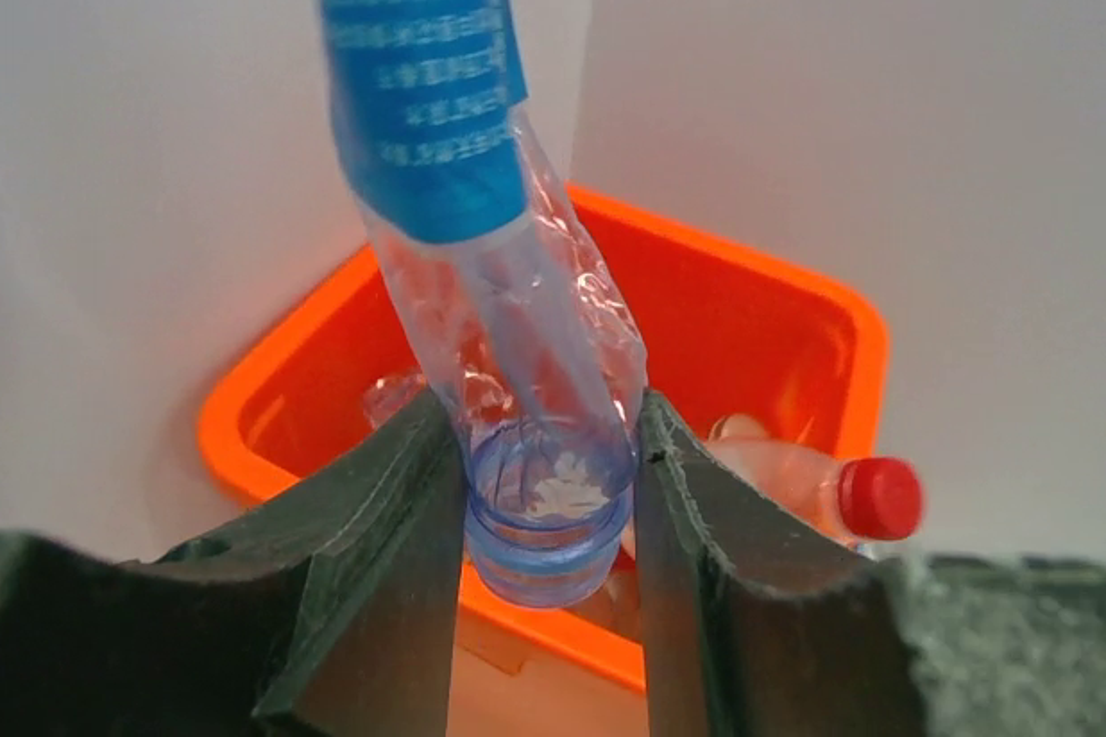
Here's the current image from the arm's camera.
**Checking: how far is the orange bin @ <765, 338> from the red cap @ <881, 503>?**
About 23.8 cm, straight-line.

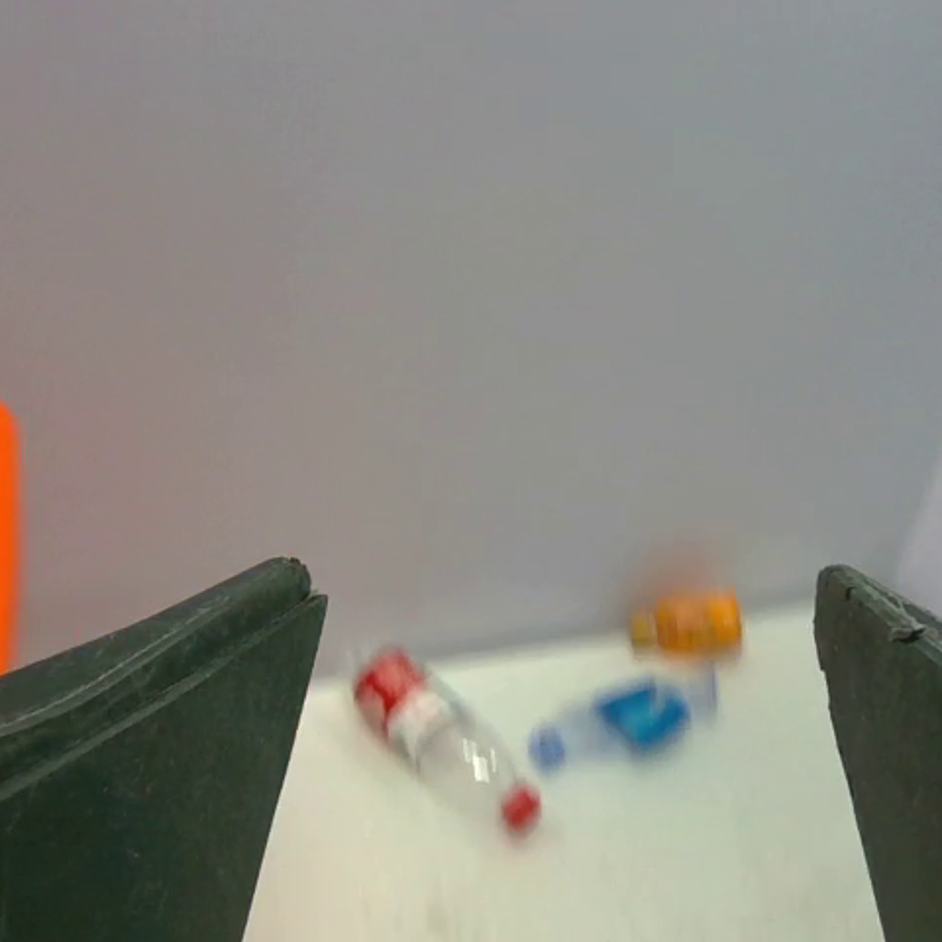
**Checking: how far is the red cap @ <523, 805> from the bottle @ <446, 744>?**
About 8.4 cm, straight-line.

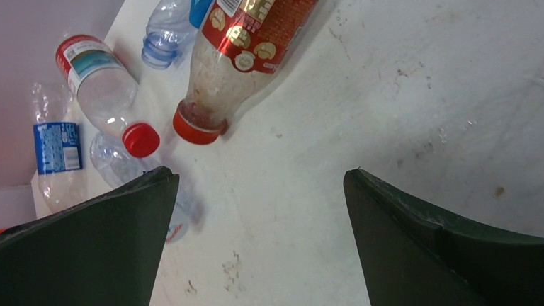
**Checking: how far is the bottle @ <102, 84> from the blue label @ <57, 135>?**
About 20.1 cm, straight-line.

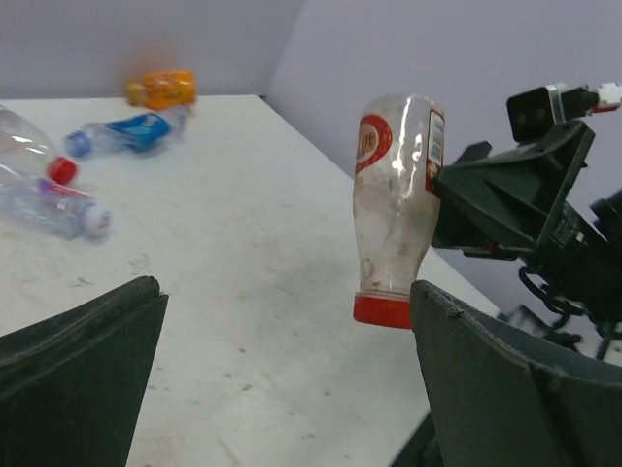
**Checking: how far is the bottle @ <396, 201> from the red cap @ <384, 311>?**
About 6.6 cm, straight-line.

